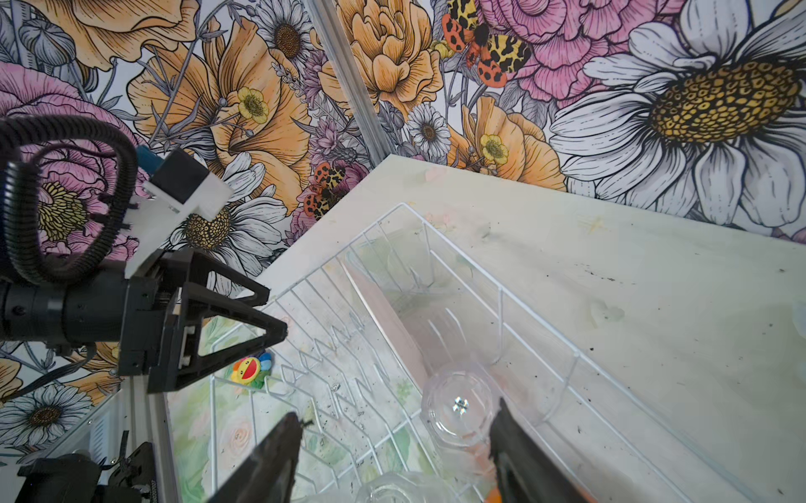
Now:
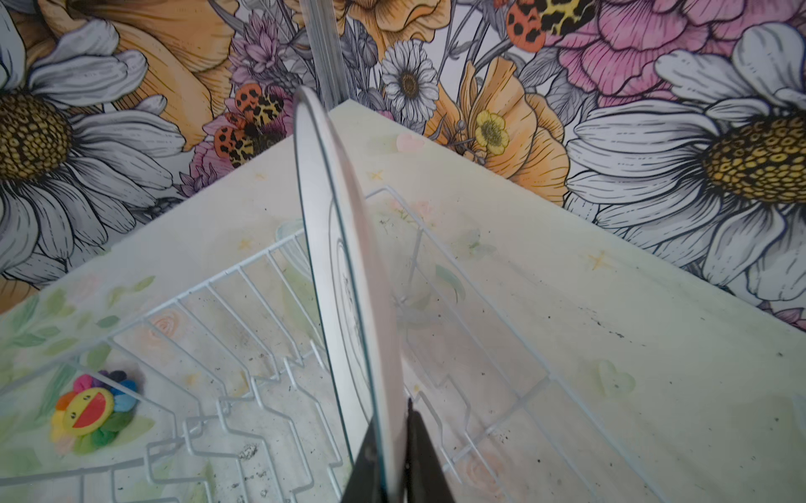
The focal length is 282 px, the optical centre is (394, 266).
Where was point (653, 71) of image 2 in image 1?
[584, 75]
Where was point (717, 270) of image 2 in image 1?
[716, 211]
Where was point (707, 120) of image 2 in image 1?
[638, 95]
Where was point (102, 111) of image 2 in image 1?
[244, 201]
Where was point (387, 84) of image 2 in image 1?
[414, 136]
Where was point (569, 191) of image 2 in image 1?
[566, 177]
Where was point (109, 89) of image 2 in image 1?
[247, 188]
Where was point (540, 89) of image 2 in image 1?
[516, 109]
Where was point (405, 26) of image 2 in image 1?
[416, 95]
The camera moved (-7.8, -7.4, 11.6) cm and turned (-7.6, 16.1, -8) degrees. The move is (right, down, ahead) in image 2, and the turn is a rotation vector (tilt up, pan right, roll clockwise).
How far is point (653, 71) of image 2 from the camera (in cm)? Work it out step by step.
In image 1: (584, 75)
Lens distortion: small, but non-square pixels can throw off triangulation
Depth: about 27.1 cm
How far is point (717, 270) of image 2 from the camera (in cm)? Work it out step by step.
In image 1: (716, 211)
Lens distortion: small
Corrected for the turn = (716, 211) rotated by (7.6, -16.1, 8) degrees = (585, 220)
Parallax in x = 585 - 717 = -132 px
Pixels from centre = 585 - 394 = 191 px
Depth = (focal length * move right - pixels from centre * move ahead) / parallax = (282 * (-7.8) - 191 * 11.6) / (-132) = (-2199.6 - 2215.6) / (-132) = -4415.2 / (-132) = 33.4 cm
